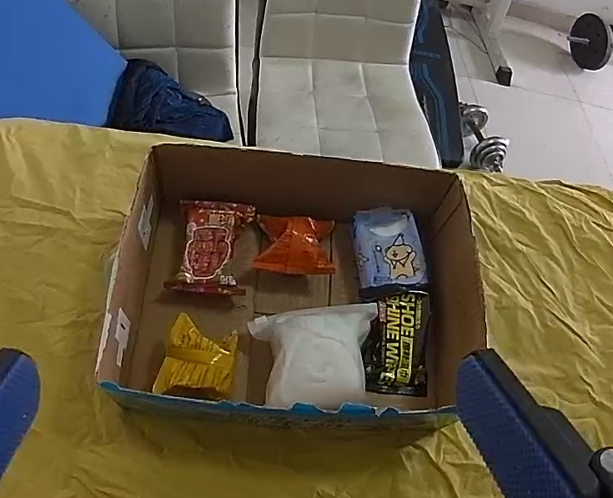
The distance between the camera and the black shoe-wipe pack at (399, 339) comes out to 0.505 m.
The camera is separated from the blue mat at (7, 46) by 0.628 m.
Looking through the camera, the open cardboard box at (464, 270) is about 0.494 m away.
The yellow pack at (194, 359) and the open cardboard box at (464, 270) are 0.272 m apart.
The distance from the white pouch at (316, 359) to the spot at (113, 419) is 0.199 m.
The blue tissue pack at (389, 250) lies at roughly 0.543 m from the camera.
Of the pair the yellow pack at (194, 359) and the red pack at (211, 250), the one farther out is the red pack.
